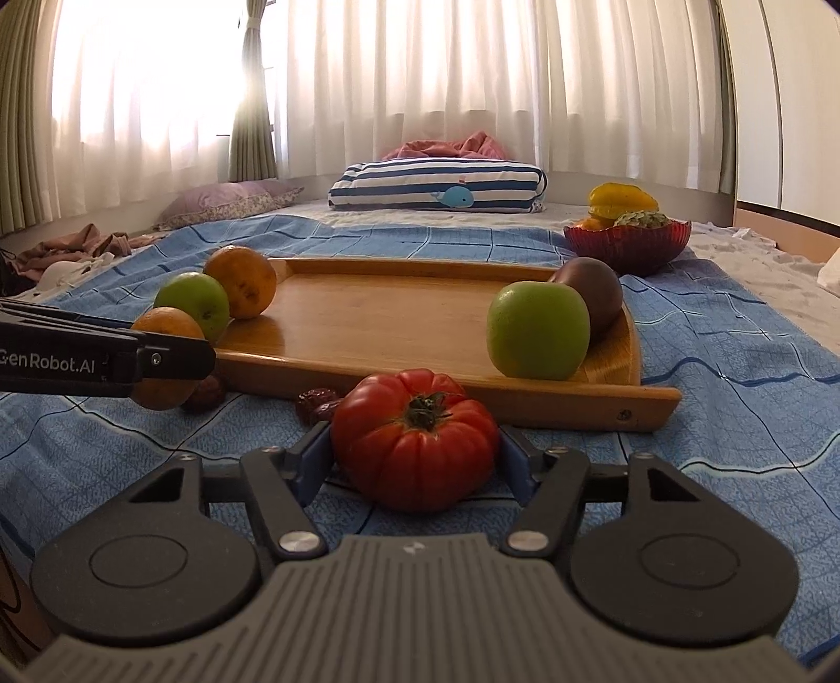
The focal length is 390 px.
Measured across, the ribbed red tomato at (415, 439) comes to fifty-five millimetres.
Measured from the camera, the ribbed red tomato at (415, 439) is one hundred twenty millimetres away.
